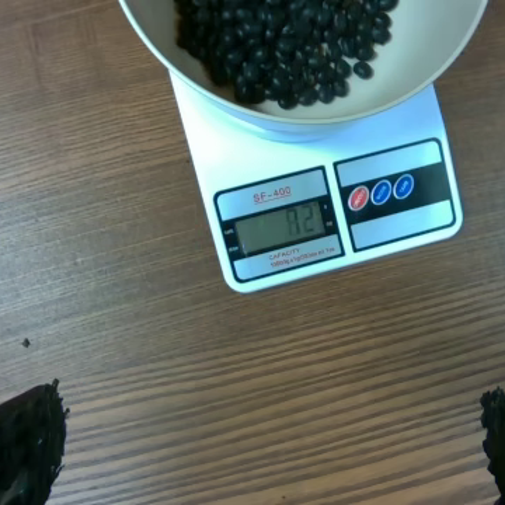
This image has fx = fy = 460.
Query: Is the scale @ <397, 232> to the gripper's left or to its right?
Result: Right
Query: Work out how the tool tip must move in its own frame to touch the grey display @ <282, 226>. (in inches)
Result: 0.1in to the left; 1.3in down; 7.0in forward
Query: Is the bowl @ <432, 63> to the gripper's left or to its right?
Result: Right
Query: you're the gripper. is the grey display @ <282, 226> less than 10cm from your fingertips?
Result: No
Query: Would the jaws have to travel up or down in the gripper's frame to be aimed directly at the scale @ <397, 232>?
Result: Down
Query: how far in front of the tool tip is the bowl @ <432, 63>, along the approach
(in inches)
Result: 5.9in
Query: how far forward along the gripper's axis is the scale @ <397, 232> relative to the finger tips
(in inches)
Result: 7.3in
